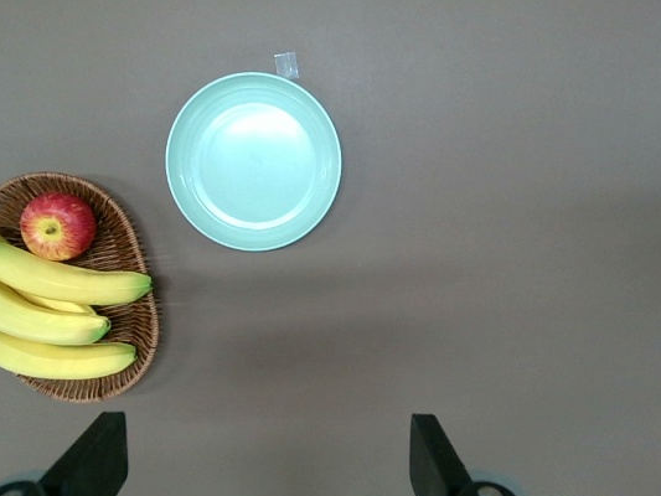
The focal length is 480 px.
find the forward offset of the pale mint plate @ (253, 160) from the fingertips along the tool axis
The pale mint plate @ (253, 160): 40.0 cm.

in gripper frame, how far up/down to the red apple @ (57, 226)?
You'd move 4.9 cm up.

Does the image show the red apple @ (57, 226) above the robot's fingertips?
Yes.

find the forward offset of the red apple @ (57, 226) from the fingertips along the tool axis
The red apple @ (57, 226): 35.1 cm.

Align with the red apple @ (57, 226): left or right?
The red apple @ (57, 226)? left.

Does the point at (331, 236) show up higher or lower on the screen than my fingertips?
In the frame, the point at (331, 236) appears higher than the fingertips.

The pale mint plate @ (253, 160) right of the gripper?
no

